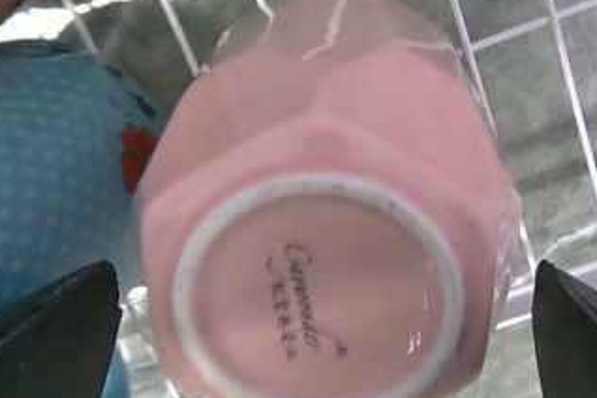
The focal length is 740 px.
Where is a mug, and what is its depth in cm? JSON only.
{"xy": [329, 205], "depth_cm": 11.3}
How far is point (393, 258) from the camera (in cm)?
11.6
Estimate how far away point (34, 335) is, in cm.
11.3
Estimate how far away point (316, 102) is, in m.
0.116
